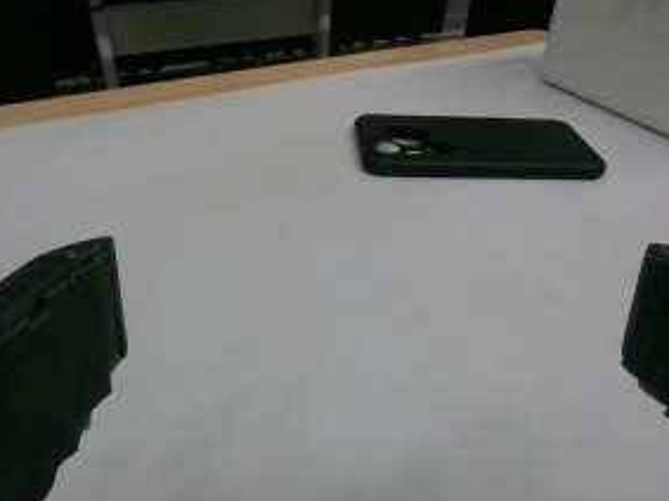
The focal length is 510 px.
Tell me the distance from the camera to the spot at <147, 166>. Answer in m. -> 0.324 m
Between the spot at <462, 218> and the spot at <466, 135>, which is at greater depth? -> the spot at <466, 135>
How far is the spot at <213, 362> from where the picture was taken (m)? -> 0.205 m
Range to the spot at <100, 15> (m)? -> 1.481 m
